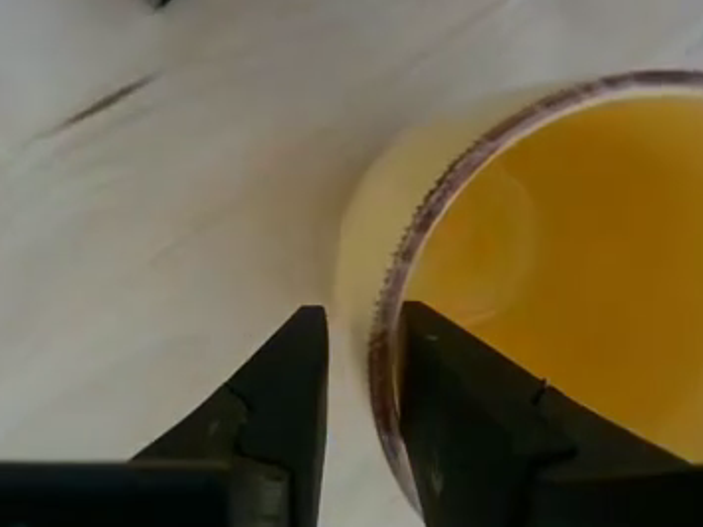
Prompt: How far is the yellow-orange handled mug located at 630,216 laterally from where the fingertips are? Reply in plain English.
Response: The side offset from the fingertips to the yellow-orange handled mug located at 630,216 works out to 3.0 inches to the right.

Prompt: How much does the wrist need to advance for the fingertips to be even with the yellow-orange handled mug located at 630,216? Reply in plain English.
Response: The forward distance from the fingertips along the tool axis to the yellow-orange handled mug located at 630,216 is 2.1 inches.

